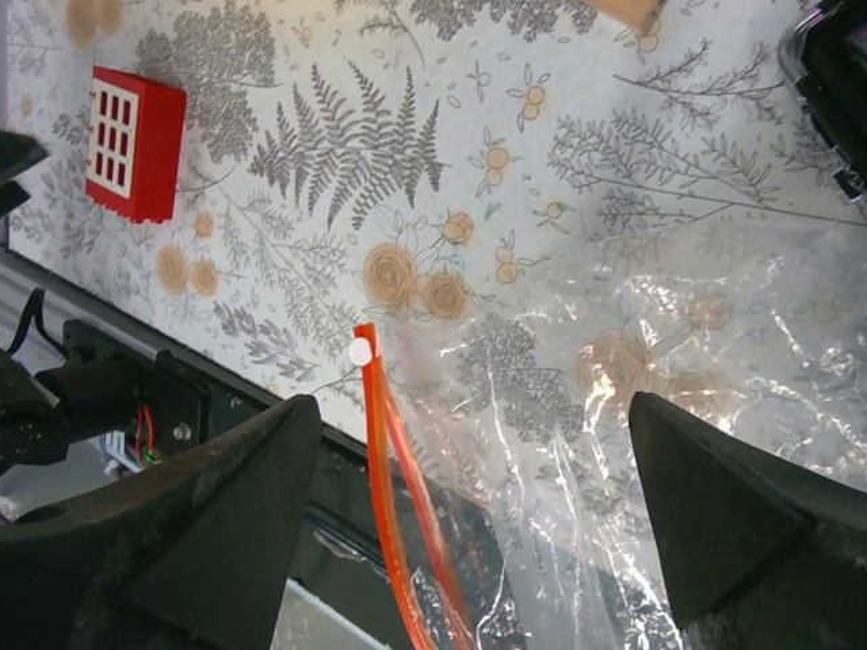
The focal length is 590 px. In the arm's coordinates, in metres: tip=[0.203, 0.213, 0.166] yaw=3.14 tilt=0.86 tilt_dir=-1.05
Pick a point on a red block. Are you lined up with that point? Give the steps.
Red block: pixel (138, 107)
Spot straight below the gripper: (642, 322)
Gap right in the picture ~ -0.338 m
Gap up in the picture ~ 0.132 m
Picture right, in the arm's axes = (cos(yaw), sin(yaw)) = (cos(3.14), sin(3.14)) = (-1.000, 0.002)
Picture up, in the arm's axes = (-sin(yaw), cos(yaw)) = (-0.002, -1.000)
Move = gap right * picture right + gap up * picture up = -0.338 * (-1.000, 0.002) + 0.132 * (-0.002, -1.000) = (0.338, -0.133) m
Goal = tip + move = (0.203, 0.213) + (0.338, -0.133) = (0.541, 0.080) m
Distance to move = sqrt(0.338**2 + (-0.133)**2) = 0.363 m
Lined up (within 0.02 m)? 0.363 >= 0.02, so no
